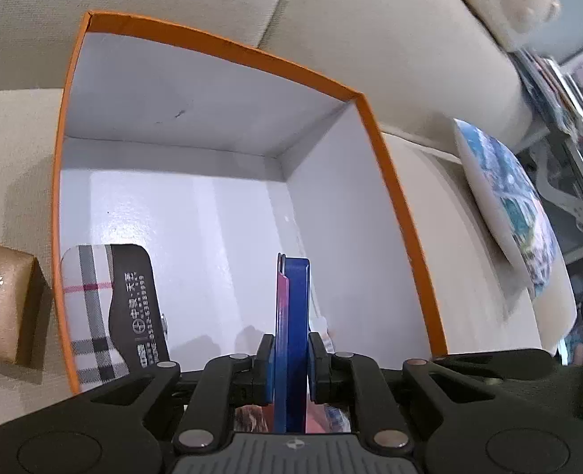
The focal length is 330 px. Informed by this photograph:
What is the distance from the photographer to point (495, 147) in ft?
1.620

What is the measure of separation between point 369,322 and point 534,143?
3.434 ft

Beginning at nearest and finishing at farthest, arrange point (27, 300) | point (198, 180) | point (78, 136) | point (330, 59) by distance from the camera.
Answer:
point (27, 300) → point (78, 136) → point (198, 180) → point (330, 59)

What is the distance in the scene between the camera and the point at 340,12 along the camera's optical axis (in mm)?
324

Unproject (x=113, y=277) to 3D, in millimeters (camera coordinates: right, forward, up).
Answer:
(-95, 157, -20)

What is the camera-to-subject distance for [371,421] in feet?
0.206

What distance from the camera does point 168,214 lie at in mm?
229

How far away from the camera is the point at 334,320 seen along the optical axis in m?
0.262

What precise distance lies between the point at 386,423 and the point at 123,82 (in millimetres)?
215

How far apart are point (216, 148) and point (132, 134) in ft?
0.247

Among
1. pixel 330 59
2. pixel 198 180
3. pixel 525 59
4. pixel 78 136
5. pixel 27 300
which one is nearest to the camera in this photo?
pixel 27 300

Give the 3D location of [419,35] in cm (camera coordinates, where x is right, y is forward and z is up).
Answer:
(18.3, 39.4, 29.9)

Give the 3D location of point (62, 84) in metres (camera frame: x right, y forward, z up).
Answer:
(-0.211, 0.231, 0.149)

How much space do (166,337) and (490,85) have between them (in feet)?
2.349

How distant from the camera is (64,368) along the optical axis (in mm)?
150

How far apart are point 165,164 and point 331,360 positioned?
0.200 meters

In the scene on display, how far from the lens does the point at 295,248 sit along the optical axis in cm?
28.4

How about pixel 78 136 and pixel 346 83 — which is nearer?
pixel 78 136

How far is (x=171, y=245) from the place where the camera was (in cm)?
22.2

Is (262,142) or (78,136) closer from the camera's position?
(78,136)

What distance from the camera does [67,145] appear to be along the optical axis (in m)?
0.193

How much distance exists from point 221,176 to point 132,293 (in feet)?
0.448
